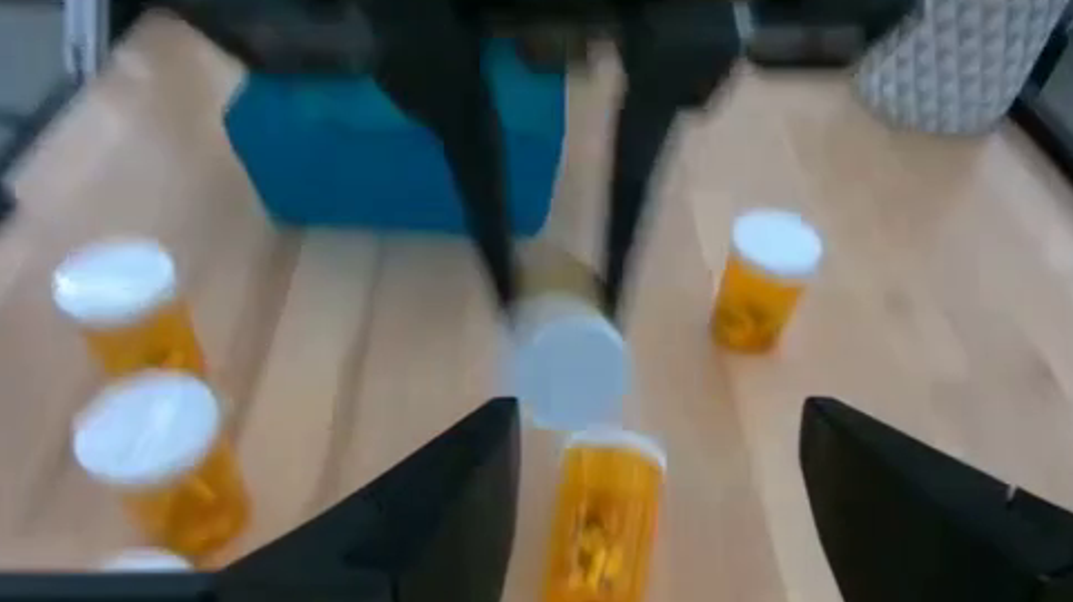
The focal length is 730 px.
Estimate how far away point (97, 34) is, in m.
0.524
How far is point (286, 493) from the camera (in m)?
0.307
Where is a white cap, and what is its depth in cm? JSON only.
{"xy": [148, 426], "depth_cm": 24.9}
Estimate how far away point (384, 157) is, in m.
0.387
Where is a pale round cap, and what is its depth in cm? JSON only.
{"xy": [777, 241], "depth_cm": 35.2}
